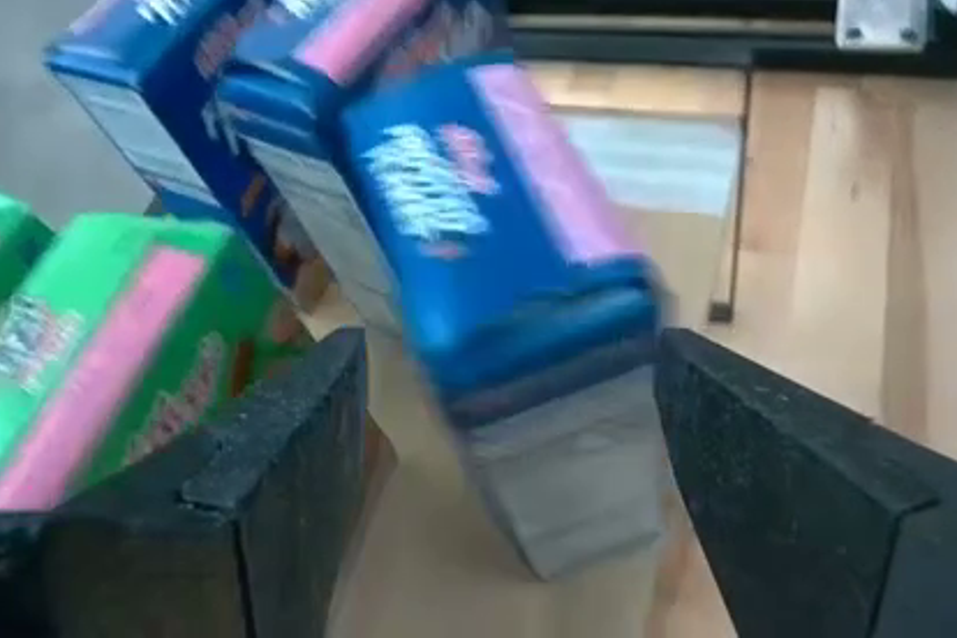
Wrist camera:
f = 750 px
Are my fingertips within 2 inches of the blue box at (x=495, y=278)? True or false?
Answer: true
